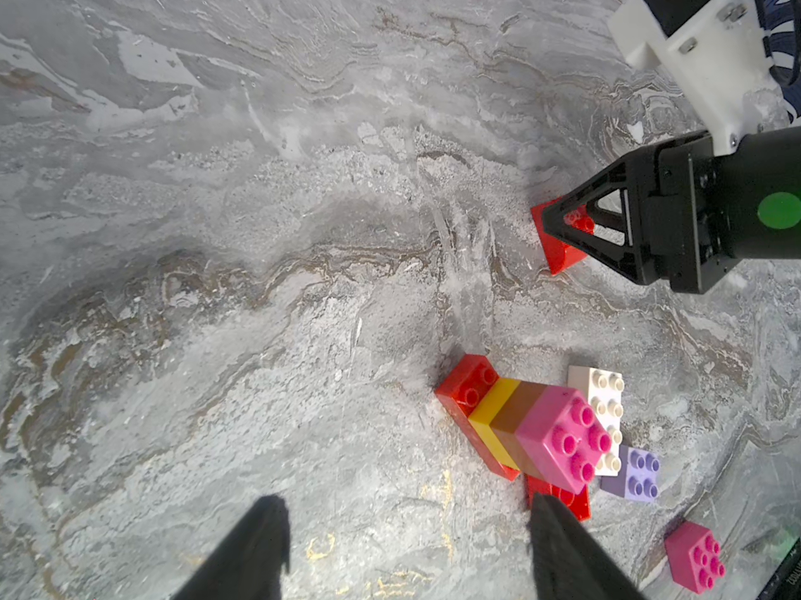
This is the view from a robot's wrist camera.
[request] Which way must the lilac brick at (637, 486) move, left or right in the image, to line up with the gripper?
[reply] Left
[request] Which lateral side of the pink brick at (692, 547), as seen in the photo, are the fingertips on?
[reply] Left
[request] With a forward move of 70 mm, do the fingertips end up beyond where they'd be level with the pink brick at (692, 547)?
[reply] No
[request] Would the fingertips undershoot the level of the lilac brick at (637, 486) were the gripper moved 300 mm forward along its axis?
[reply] No
